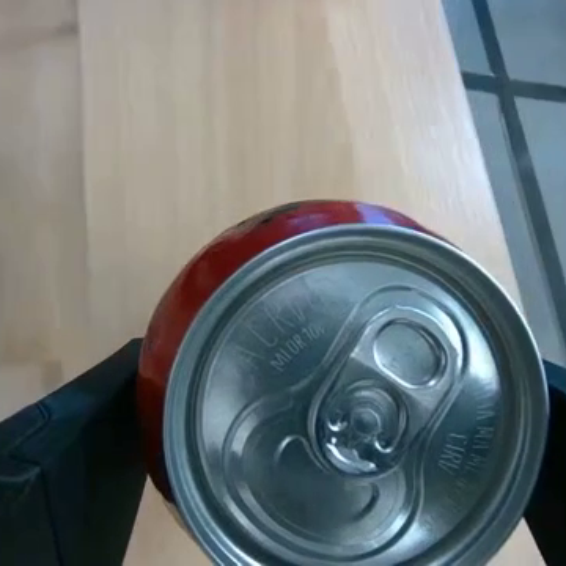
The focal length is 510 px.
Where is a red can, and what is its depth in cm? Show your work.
Pixel: (326, 385)
Edges: (139, 382), (544, 382)
Size in the image = 544 - 139 = 405 px
True size: about 6.3 cm
Depth = focal length * true size / size in the image = 510 * 6.3 / 405 = 7.9 cm
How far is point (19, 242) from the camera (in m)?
0.32
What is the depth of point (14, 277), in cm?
31.6
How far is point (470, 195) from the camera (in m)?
0.26
